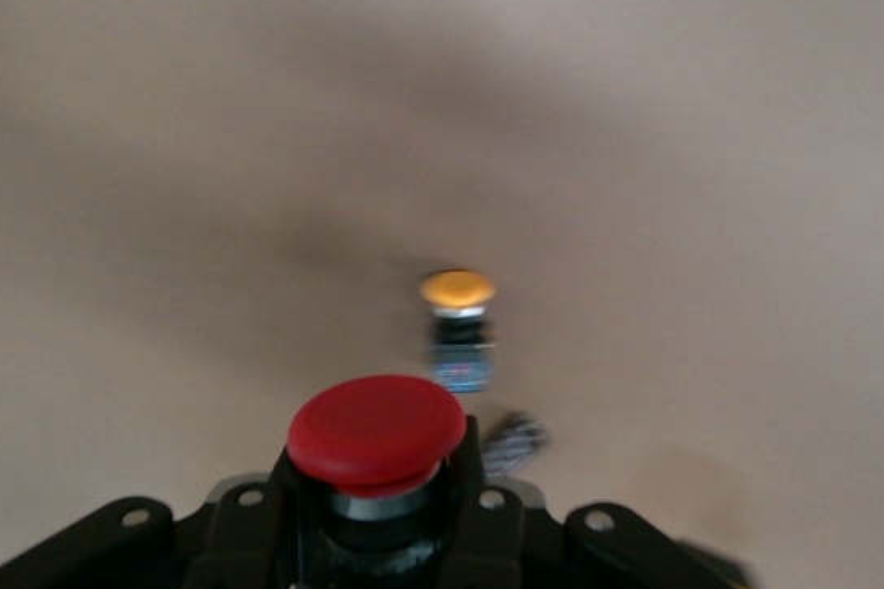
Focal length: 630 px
[request] In a depth map where nearer surfaces are rendered brighter, which of the red-capped button at 373,437 or the yellow-capped button at 455,288 would appear brighter?
[reply] the red-capped button
[request] Suppose someone insists the red-capped button at 373,437 is not closer to the camera than the yellow-capped button at 455,288. Are they right or wrong?
[reply] wrong
